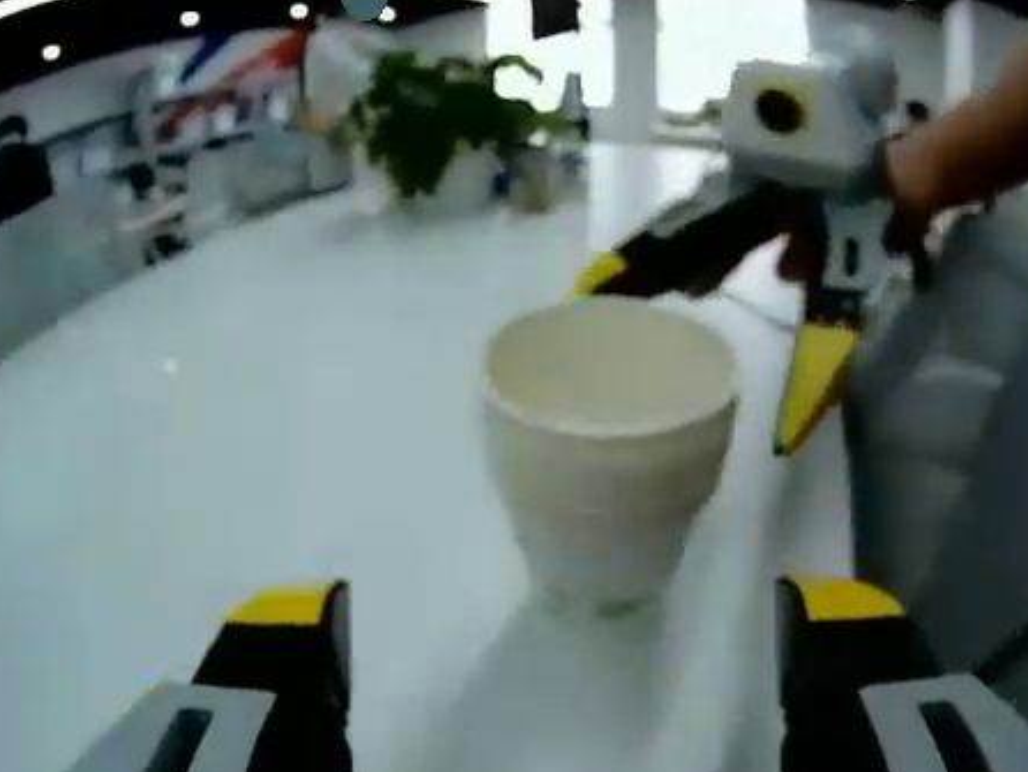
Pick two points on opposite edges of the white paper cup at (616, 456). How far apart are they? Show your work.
Physical size ≈ 6.1 cm
Opposite edges: (489, 456), (724, 456)
Apparent size = 724 - 489 = 235 px
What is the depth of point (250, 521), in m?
0.228
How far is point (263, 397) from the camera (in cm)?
33.6
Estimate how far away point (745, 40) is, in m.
3.964
